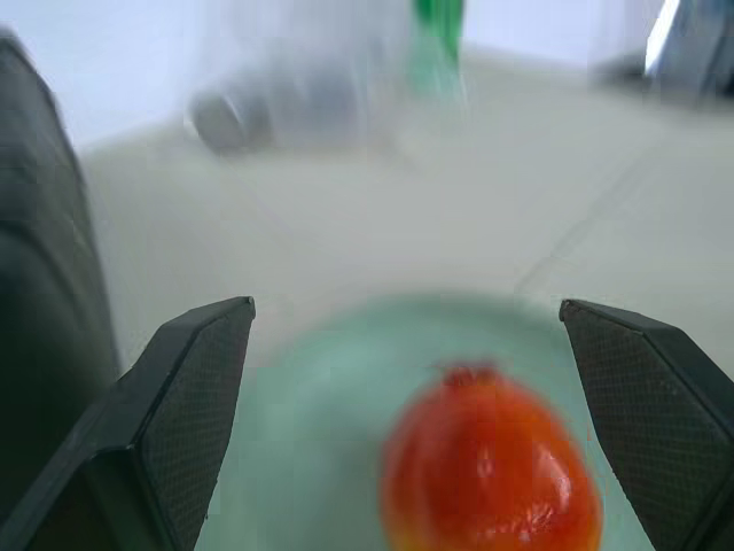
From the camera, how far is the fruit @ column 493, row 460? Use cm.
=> 12.7 cm
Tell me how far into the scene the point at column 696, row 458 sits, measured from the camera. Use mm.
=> 61 mm
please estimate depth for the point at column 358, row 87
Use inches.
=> 16.6 in
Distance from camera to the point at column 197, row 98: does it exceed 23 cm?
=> Yep
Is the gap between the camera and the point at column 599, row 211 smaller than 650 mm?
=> Yep
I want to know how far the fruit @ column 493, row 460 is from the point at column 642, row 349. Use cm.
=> 6.7 cm
